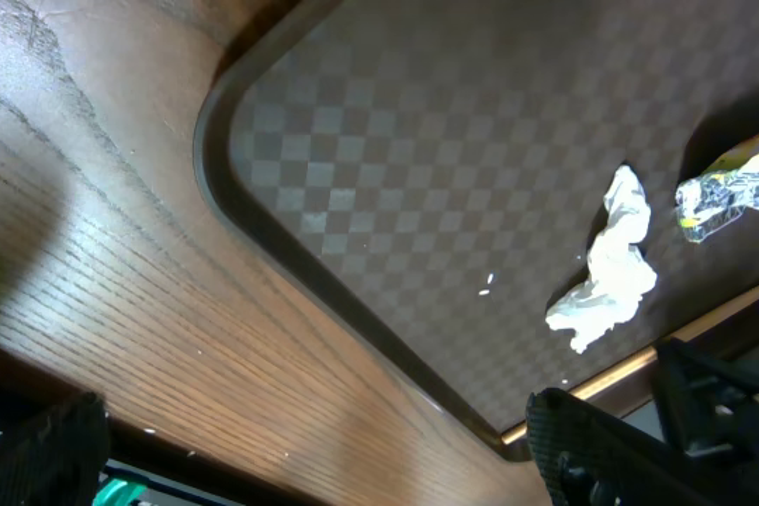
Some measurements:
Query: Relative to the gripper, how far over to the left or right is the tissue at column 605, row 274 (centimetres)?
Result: I'd say 17.8 cm to the right.
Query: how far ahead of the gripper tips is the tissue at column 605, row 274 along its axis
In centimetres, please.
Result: The tissue at column 605, row 274 is 17.2 cm ahead.
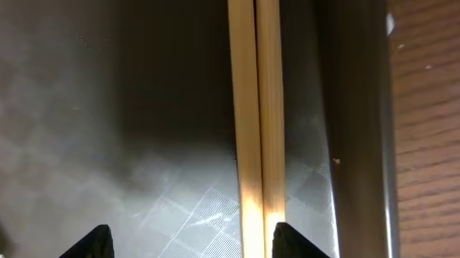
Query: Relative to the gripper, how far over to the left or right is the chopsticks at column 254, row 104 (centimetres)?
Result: I'd say 2.1 cm to the right.
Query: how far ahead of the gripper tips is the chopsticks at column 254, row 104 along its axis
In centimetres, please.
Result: The chopsticks at column 254, row 104 is 2.4 cm ahead.
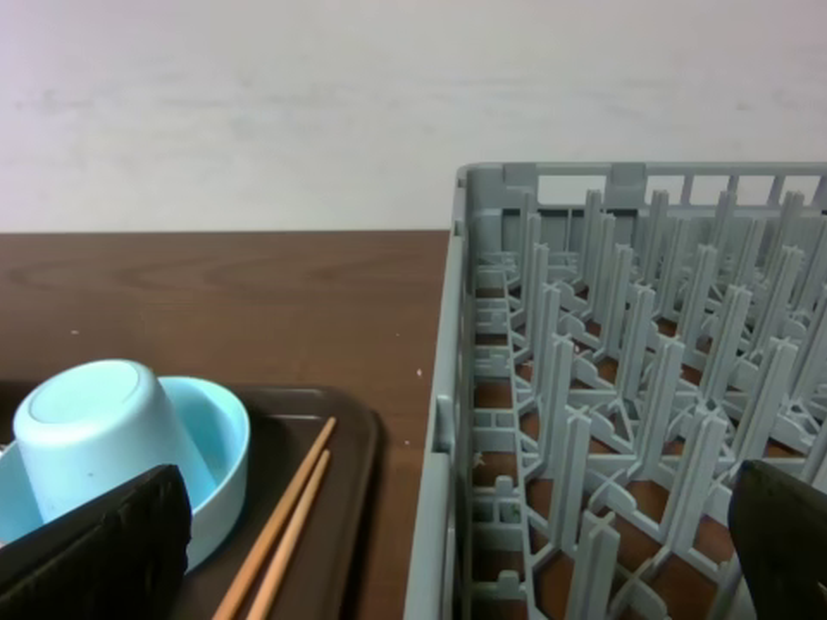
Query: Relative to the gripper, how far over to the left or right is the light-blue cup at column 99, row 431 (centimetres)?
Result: I'd say 14.7 cm to the left.
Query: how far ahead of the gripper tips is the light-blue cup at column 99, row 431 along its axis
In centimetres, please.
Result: The light-blue cup at column 99, row 431 is 11.9 cm ahead.
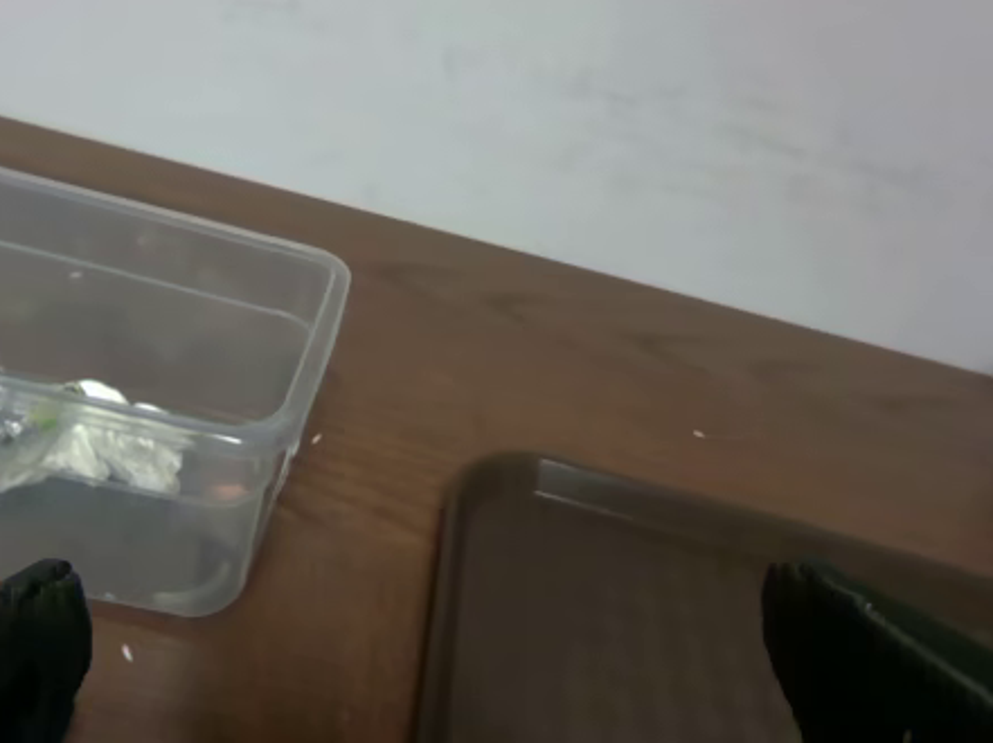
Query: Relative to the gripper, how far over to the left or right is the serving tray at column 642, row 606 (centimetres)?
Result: I'd say 9.8 cm to the right.
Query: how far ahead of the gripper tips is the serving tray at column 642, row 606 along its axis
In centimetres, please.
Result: The serving tray at column 642, row 606 is 16.7 cm ahead.
